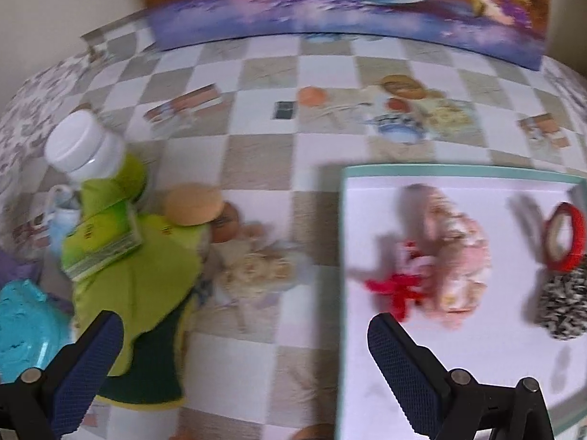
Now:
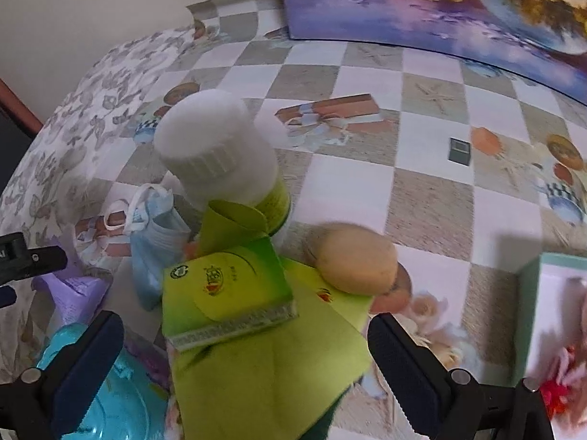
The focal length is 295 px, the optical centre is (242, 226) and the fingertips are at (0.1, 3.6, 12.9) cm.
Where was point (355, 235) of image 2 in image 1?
[189, 187]
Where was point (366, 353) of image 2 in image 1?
[197, 265]
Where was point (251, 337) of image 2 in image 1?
[116, 263]
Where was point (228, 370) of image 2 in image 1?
[105, 288]
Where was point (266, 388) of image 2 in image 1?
[127, 294]
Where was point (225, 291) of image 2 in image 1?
[94, 234]
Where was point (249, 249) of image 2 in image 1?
[111, 208]
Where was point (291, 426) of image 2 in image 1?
[145, 318]
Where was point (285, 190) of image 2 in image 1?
[141, 168]
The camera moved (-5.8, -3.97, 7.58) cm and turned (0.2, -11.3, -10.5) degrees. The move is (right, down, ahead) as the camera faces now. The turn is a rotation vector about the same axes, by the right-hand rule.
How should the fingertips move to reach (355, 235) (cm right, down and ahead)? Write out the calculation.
Match in image 1: (189, 187)
Lens distortion: too large to triangulate
Estimated depth ≈ 17.0 cm
Right of the camera ≈ 6.9 cm
Down from the camera ≈ 0.5 cm
Offset = (right, down, depth) - fingertips = (6.9, 0.5, 17.0) - (0.1, 3.6, 12.9) = (6.8, -3.1, 4.1) cm
Would the fingertips close on that exact spot? no
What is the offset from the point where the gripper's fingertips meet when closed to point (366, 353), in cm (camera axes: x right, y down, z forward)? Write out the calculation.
Match in image 1: (197, 265)
Lens distortion: too large to triangulate
Estimated depth ≈ 12.9 cm
Right of the camera ≈ 6.3 cm
Down from the camera ≈ 6.4 cm
Offset = (right, down, depth) - fingertips = (6.3, 6.4, 12.9) - (0.1, 3.6, 12.9) = (6.2, 2.8, 0.0) cm
Would the fingertips close on that exact spot? no
